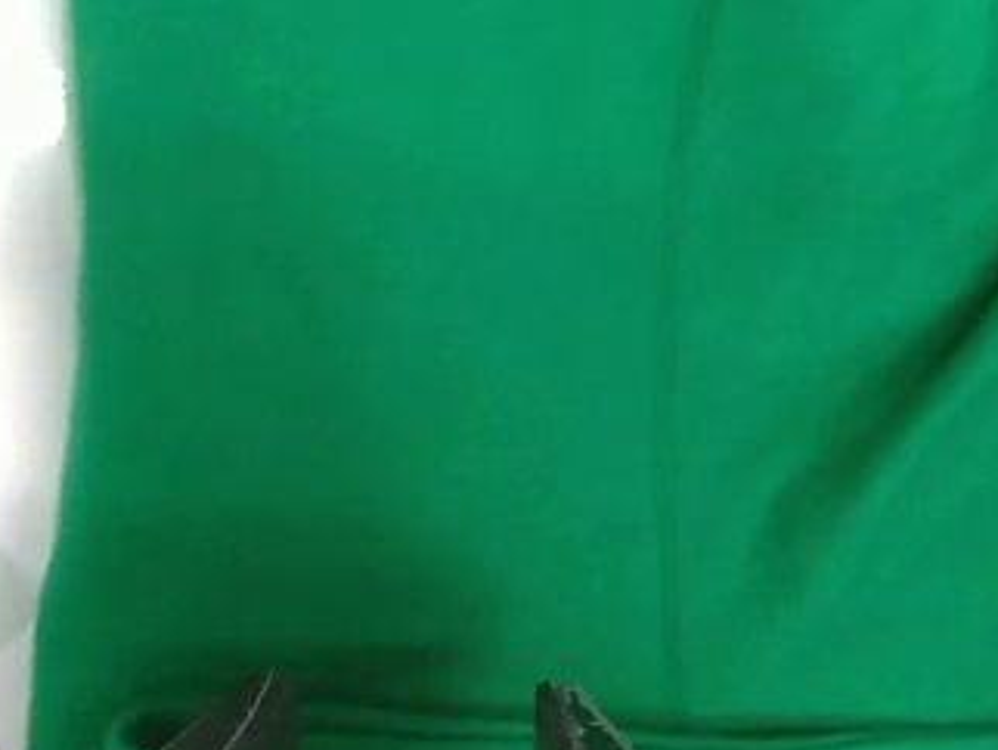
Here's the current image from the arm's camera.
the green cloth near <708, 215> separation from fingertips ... 0.085 m
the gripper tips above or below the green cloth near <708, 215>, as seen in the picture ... below
